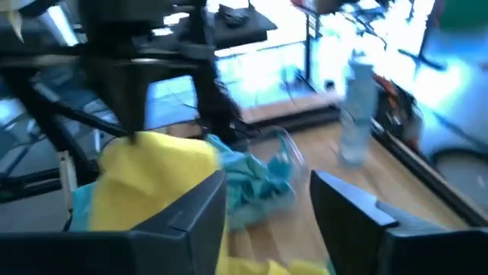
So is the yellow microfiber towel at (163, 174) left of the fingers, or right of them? left
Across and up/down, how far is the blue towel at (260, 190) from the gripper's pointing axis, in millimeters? right: 11 mm; down: 191 mm
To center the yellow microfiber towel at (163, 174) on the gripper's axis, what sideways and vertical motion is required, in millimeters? left: 83 mm; down: 47 mm
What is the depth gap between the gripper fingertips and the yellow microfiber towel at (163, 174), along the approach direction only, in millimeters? 90 mm
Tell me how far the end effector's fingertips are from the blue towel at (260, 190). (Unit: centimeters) 35.0 cm
